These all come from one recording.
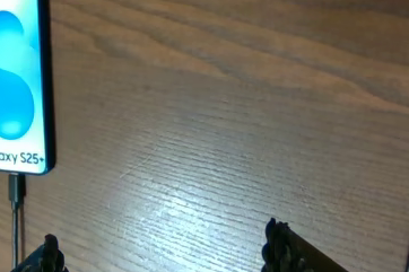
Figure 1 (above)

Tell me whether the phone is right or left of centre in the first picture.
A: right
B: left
B
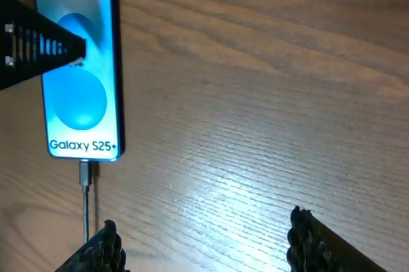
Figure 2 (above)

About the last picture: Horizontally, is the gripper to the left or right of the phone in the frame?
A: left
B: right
B
